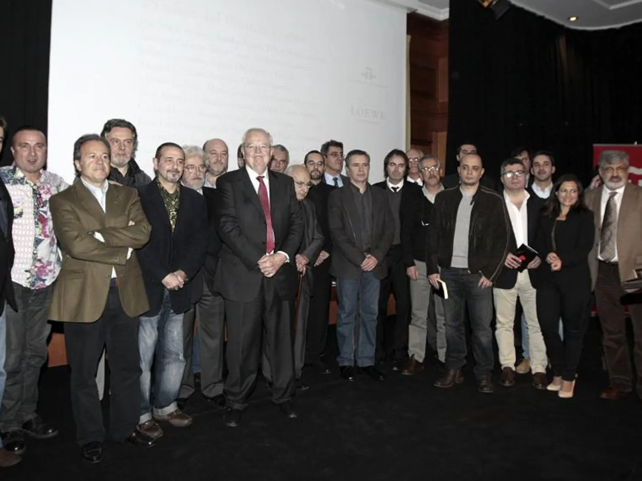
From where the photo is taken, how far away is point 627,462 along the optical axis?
275 centimetres

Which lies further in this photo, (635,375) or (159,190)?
(635,375)

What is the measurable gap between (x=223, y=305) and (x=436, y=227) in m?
1.59

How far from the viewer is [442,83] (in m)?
7.01

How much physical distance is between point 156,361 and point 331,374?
5.02 feet

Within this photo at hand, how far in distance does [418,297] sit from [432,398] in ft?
2.86

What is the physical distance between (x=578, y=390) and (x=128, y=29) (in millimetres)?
4259

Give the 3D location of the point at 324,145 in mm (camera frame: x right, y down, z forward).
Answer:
(27, -815, 4657)

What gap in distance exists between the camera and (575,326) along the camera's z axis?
3.68m

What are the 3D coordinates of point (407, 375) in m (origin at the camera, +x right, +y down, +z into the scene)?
(0.64, 1.01, 4.14)

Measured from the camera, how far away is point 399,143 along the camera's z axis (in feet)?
20.8

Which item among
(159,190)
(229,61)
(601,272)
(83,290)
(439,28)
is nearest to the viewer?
(83,290)

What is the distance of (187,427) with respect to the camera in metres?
3.01

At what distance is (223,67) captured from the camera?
4.78 meters

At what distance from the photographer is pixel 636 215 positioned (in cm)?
360

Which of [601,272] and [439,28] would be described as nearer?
[601,272]

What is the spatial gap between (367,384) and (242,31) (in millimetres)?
3259

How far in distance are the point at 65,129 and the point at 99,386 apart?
1.90 m

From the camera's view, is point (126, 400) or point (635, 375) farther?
point (635, 375)

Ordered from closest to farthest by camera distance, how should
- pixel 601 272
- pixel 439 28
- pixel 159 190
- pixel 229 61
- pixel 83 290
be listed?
pixel 83 290
pixel 159 190
pixel 601 272
pixel 229 61
pixel 439 28

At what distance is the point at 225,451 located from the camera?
2718 mm

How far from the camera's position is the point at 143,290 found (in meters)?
2.72

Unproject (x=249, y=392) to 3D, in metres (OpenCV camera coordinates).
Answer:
(-0.42, 0.89, 3.19)
